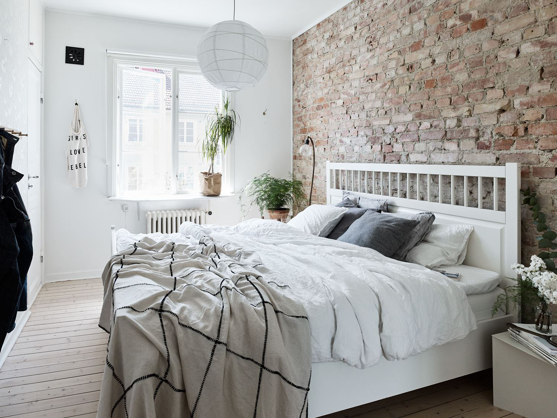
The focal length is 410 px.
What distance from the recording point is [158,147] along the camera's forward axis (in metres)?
4.73

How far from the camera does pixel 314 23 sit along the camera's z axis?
4.62 metres

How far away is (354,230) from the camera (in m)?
2.95

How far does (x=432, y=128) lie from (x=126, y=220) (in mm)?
3336

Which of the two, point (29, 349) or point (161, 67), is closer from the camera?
point (29, 349)

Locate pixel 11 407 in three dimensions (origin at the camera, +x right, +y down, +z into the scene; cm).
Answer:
(-138, 103, 211)

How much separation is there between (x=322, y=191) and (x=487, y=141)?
2.23 m

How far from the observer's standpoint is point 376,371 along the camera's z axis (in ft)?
6.16

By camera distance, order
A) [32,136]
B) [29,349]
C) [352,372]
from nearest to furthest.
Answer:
1. [352,372]
2. [29,349]
3. [32,136]

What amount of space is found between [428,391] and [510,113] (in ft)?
5.50

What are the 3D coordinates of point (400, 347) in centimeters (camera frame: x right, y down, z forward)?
(54, 61, 179)

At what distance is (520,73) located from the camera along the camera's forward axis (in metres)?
2.33

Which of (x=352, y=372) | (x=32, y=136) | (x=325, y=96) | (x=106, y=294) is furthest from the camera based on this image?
(x=325, y=96)

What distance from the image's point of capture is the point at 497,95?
247cm

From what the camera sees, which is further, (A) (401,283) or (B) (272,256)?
(B) (272,256)

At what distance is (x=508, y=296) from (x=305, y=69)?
11.7ft

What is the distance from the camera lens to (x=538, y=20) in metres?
2.21

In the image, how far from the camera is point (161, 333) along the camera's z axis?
4.98 ft

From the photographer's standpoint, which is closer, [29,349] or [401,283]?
[401,283]

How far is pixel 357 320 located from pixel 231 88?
5.76 ft

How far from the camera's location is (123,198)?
4.42m

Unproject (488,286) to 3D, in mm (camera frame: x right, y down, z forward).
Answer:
(1160, 429, 2248)

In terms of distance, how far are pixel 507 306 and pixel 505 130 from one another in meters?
1.04
